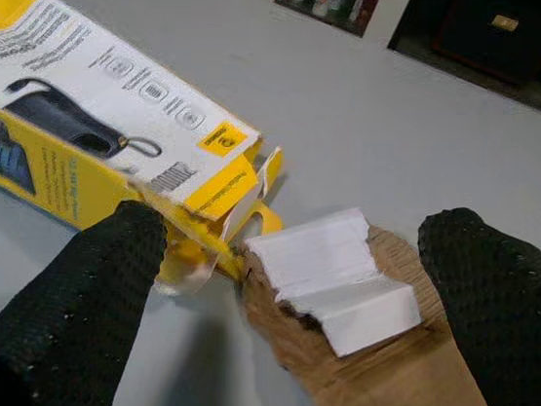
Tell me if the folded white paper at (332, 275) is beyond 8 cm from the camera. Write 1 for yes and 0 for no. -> 1
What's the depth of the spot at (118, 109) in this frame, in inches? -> 7.7 in.
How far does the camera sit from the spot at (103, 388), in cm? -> 6.8 cm.
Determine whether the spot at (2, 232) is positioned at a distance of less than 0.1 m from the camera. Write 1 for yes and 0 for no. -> 0
